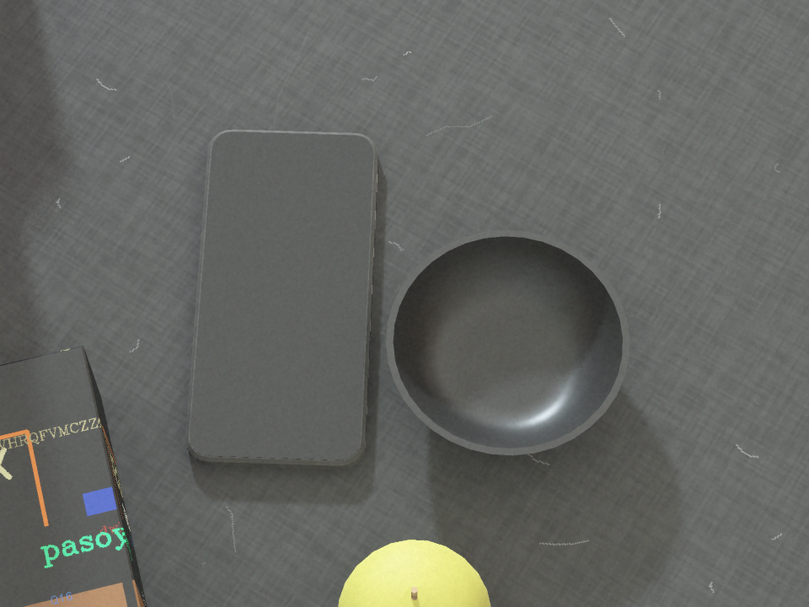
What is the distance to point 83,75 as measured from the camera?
41.98 inches

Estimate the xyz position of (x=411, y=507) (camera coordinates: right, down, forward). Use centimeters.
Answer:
(0.3, 8.5, 98.4)

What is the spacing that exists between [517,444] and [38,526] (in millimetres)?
200

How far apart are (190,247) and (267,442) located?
10.1cm

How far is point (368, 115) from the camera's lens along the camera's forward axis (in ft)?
3.469

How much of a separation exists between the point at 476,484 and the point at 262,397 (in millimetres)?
97

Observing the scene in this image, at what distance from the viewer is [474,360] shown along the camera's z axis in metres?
1.005

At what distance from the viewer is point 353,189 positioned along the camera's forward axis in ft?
3.390

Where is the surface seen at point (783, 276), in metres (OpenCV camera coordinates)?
(0.165, -0.012, 1.024)

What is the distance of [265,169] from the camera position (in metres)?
1.037

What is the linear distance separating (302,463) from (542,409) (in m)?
0.104

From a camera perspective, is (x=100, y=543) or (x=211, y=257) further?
(x=211, y=257)

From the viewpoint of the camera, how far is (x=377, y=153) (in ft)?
3.419

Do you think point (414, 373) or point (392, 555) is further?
point (414, 373)

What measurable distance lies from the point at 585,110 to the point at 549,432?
16.1 cm

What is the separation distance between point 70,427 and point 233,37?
226 millimetres

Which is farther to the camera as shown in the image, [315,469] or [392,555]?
[315,469]

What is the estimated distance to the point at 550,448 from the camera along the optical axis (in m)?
0.962

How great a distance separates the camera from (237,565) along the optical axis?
3.196ft

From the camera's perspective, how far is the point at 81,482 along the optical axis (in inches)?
36.45

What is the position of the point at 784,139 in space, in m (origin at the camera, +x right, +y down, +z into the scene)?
(0.170, -0.073, 1.051)
